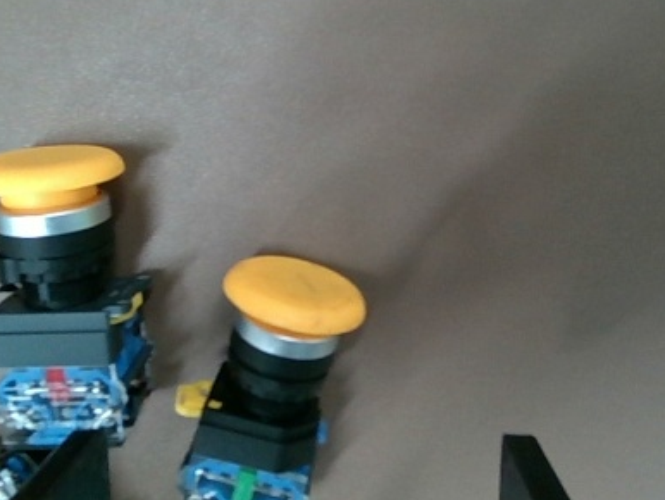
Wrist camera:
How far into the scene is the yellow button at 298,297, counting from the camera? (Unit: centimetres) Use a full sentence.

From where the picture was taken, the yellow button at 298,297 is about 17.3 centimetres away.

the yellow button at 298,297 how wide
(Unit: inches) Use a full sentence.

Width-wise, the yellow button at 298,297 comes in at 1.5 inches.

